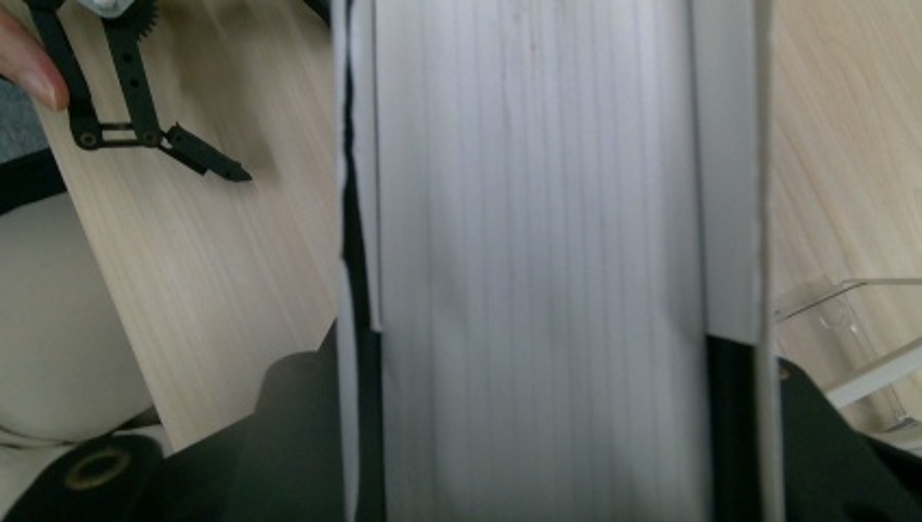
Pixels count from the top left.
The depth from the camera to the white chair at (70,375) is 13 inches.
